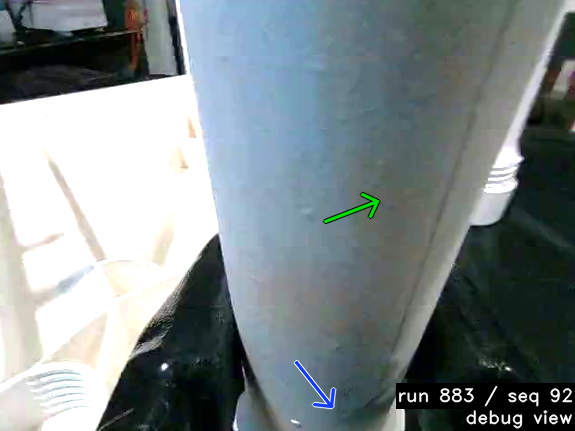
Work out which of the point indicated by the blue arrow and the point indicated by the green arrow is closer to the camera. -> The point indicated by the green arrow.
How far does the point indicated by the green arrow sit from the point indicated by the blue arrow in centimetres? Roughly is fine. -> 5 cm.
